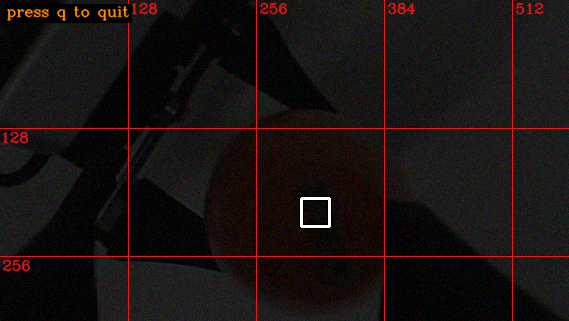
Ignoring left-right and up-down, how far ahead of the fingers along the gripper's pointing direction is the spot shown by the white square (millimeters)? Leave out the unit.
24

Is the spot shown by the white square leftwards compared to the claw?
No

